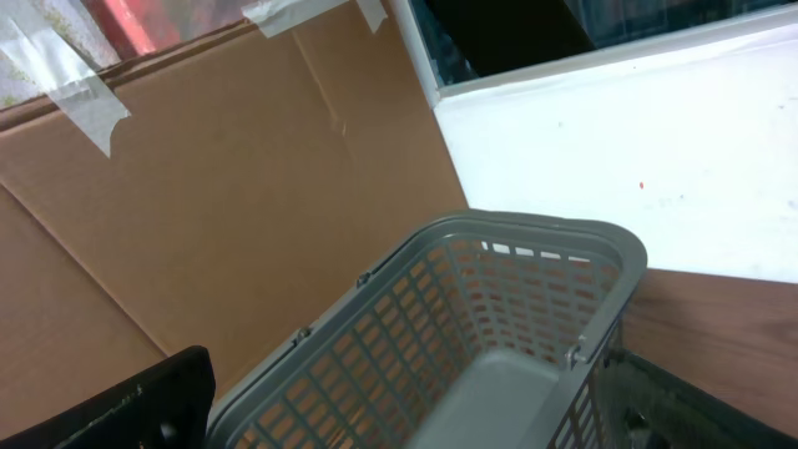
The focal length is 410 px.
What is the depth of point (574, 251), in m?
0.439
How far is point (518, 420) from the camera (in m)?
0.537
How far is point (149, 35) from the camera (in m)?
0.459
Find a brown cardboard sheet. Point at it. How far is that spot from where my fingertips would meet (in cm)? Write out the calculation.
Where the fingertips would meet: pixel (398, 368), depth: about 9.5 cm
Brown cardboard sheet: pixel (276, 172), depth: about 56.9 cm
Forward = object depth - fingertip depth = 56.9 - 9.5 = 47.4 cm
Right of the fingertips: about -17.6 cm
Down from the fingertips: about -10.8 cm
Straight-line distance = sqrt(forward^2 + right^2 + down^2) = sqrt(47.4^2 + (-17.6)^2 + (-10.8)^2) = 51.7 cm
